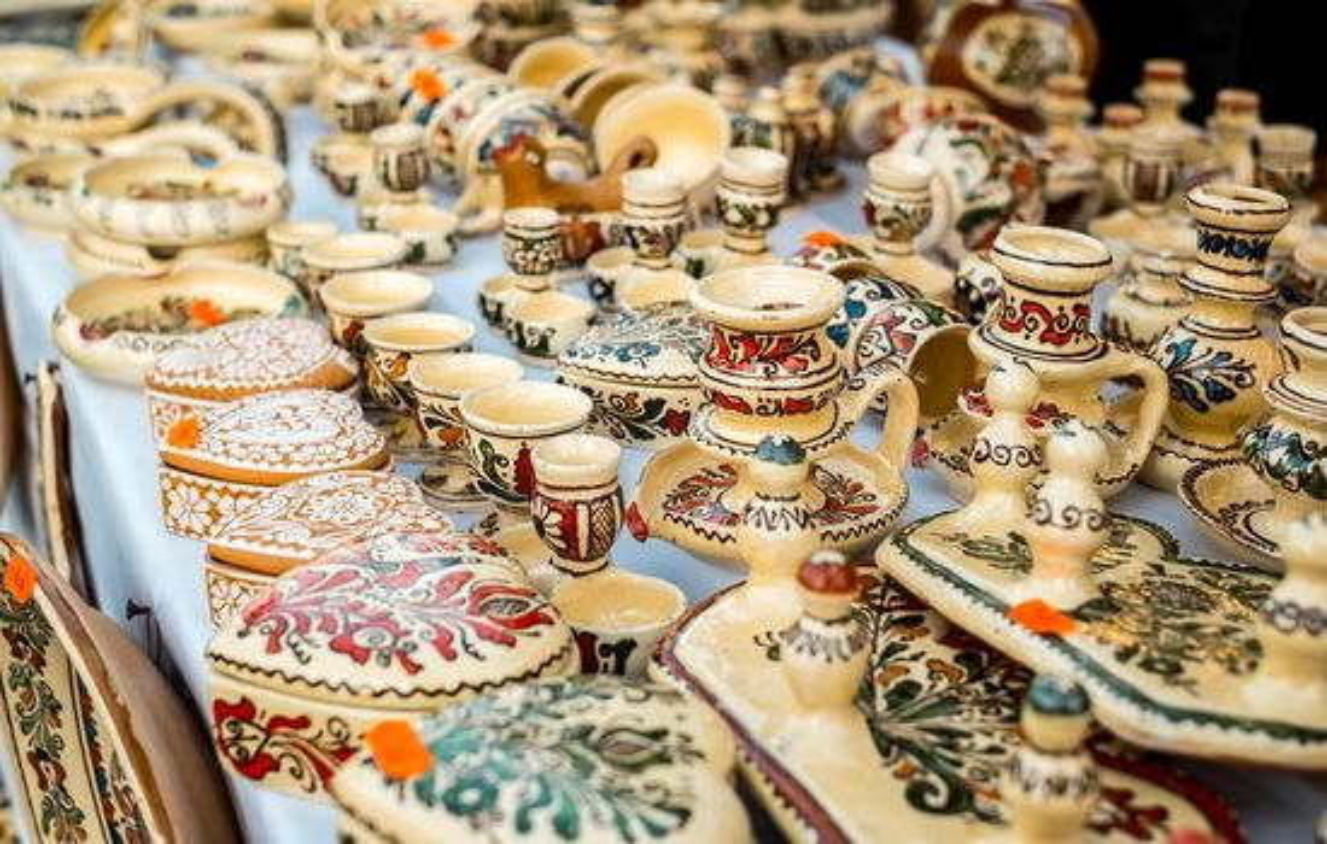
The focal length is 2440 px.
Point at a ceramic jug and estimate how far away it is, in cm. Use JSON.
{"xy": [785, 367], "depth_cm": 105.1}
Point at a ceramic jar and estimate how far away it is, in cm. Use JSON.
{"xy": [1219, 331], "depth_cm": 114.3}
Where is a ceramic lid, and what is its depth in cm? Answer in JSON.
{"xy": [396, 625], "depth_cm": 94.8}
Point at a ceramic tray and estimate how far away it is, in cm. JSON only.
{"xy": [162, 314], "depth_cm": 141.4}
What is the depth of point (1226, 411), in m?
1.15
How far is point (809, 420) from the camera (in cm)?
106.5
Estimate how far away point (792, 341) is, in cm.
104.8
